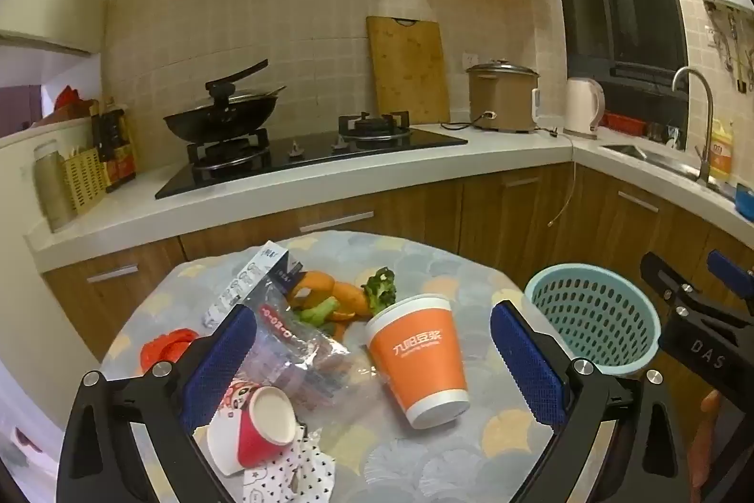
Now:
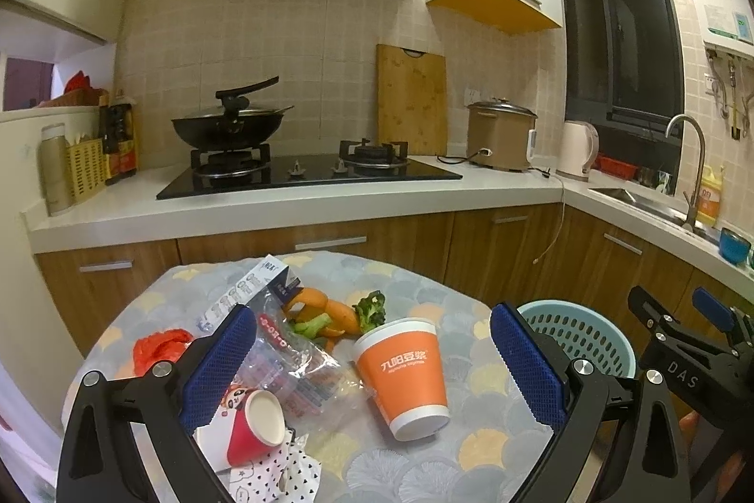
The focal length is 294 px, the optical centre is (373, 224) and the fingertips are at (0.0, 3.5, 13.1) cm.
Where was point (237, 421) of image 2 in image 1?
[243, 421]
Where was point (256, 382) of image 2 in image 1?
[264, 377]
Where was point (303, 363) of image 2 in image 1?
[310, 353]
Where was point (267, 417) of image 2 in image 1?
[274, 415]
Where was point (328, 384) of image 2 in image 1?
[338, 373]
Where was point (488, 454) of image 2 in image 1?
[512, 437]
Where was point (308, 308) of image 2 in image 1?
[315, 293]
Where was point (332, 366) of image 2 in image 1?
[341, 353]
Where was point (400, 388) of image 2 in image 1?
[415, 373]
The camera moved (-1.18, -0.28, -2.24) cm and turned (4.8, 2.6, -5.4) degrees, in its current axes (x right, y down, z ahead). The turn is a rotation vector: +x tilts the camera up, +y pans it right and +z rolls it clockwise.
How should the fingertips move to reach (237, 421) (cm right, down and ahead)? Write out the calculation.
Match in image 1: (243, 421)
Lens distortion: too large to triangulate
Depth ≈ 16.6 cm
Right of the camera ≈ -10.2 cm
Down from the camera ≈ 14.7 cm
From the fingertips = (right, down, depth) − fingertips = (-10.2, 14.7, 16.6) − (0.0, 3.5, 13.1) = (-10.2, 11.2, 3.5) cm
If I closed now, would that point be between the fingertips? no
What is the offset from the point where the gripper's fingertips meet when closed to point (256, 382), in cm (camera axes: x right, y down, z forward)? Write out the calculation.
Match in image 1: (264, 377)
Lens distortion: large, but it has little effect on this depth
Corrected for the turn = (264, 377) rotated by (-4.8, -2.6, 5.4) degrees = (227, 401)
Parallax in x = 227 − 256 = -29 px
Pixels from centre = 227 − 373 = -146 px
Depth = (focal length × move right − pixels from centre × move ahead) / parallax = (294 × (-1.18) − (-146) × (-2.24)) / (-29) = (-346.92 − 327.04) / (-29) = -673.96 / (-29) = 23.2 cm
Right of the camera ≈ -11.0 cm
Down from the camera ≈ 14.8 cm
From the fingertips = (right, down, depth) − fingertips = (-11.0, 14.8, 23.2) − (0.0, 3.5, 13.1) = (-11.0, 11.3, 10.1) cm
If I closed now, would that point be between the fingertips? no
